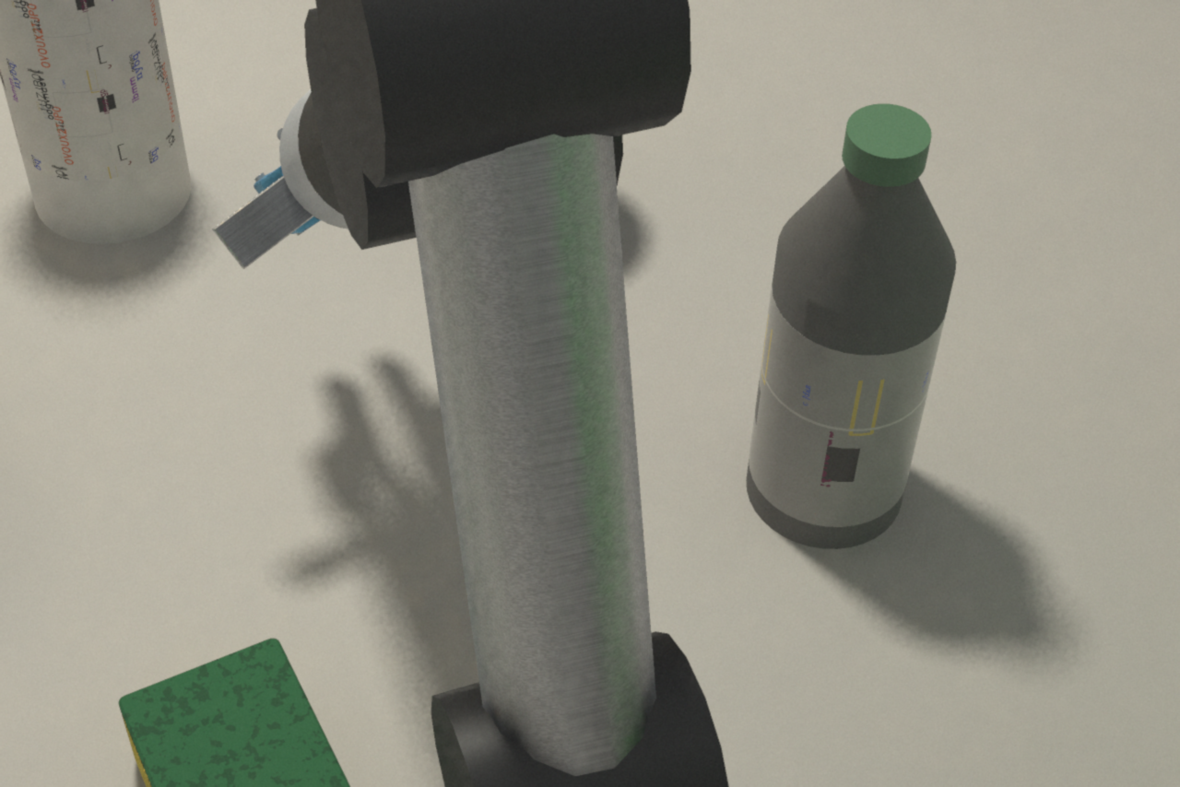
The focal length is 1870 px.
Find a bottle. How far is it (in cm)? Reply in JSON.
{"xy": [851, 340], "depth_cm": 68.9}
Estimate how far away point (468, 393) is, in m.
0.471
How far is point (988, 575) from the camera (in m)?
0.773
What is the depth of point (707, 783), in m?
0.542
